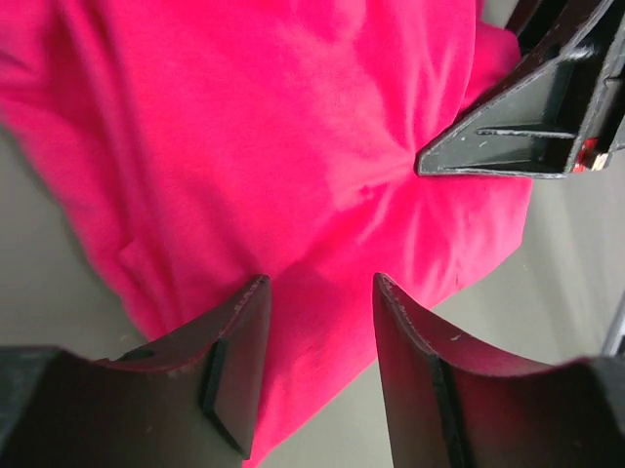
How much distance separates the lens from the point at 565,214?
1.276 ft

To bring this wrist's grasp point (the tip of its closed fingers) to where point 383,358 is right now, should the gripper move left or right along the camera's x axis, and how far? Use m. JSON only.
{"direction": "right", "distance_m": 0.020}

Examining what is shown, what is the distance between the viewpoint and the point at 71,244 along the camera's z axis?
0.128 metres

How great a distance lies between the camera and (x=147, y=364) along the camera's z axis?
63 mm

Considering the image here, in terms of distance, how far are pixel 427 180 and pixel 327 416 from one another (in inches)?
5.46

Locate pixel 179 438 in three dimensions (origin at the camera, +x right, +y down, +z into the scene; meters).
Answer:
(-0.023, 0.034, 0.063)

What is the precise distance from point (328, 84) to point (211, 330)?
11.3cm

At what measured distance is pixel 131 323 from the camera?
0.141m

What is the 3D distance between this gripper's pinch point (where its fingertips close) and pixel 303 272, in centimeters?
1.4

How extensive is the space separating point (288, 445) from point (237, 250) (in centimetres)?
10.9

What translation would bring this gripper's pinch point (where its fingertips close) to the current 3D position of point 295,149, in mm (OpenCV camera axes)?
(-10, -53, 3)

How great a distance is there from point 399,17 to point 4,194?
0.545 feet

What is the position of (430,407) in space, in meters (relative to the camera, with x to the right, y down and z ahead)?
(0.020, 0.031, 0.068)

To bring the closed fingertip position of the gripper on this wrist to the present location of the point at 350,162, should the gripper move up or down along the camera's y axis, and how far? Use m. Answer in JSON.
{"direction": "up", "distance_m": 0.051}

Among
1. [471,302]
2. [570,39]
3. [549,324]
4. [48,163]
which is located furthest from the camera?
[549,324]

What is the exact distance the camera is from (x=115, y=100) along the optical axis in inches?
4.67

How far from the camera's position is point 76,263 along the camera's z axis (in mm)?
129

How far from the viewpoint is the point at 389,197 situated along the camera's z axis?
0.191 m

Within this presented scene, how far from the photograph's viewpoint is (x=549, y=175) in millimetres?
210

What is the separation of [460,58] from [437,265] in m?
0.106

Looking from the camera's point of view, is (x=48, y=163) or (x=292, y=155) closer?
(x=48, y=163)

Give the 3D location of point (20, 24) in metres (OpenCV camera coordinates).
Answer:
(-0.084, -0.060, 0.108)

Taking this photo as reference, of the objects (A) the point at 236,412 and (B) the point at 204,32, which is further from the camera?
(B) the point at 204,32

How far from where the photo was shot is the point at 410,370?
3.28 inches

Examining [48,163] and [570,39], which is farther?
[570,39]

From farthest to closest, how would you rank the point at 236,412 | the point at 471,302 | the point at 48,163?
the point at 471,302 > the point at 48,163 > the point at 236,412

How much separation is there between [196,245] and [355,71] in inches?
3.96
